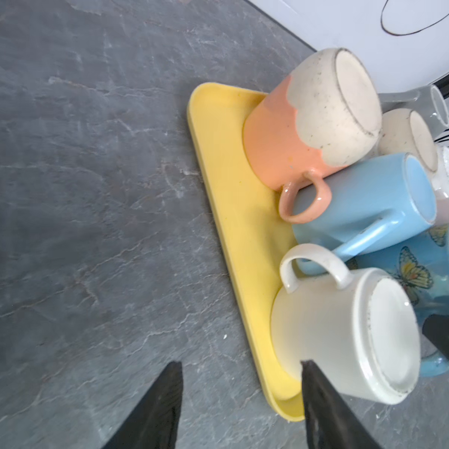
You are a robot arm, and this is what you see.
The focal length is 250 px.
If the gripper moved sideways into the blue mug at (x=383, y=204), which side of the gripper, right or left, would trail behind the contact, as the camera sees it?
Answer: left
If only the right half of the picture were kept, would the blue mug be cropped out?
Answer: no
